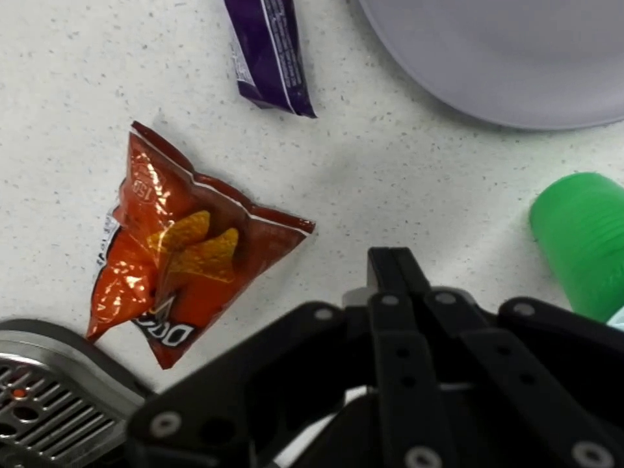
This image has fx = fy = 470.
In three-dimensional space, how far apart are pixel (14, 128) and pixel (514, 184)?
The distance separating pixel (14, 128) and pixel (514, 184) is roughly 31.5 cm.

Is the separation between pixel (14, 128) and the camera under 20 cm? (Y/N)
N

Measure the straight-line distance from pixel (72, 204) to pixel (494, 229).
Pixel (72, 204) and pixel (494, 229) are 28.9 cm apart.

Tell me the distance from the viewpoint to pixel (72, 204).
The range from the camera to pixel (72, 204) is 31.1 cm.

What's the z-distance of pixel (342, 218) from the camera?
Pixel (342, 218) sits 32.6 cm from the camera.

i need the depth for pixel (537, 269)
Pixel (537, 269) has a depth from the camera of 36.0 cm.

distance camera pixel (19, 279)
Pixel (19, 279) sits 34.7 cm from the camera.

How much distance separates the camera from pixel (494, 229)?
In camera coordinates, pixel (494, 229) has a depth of 33.6 cm.

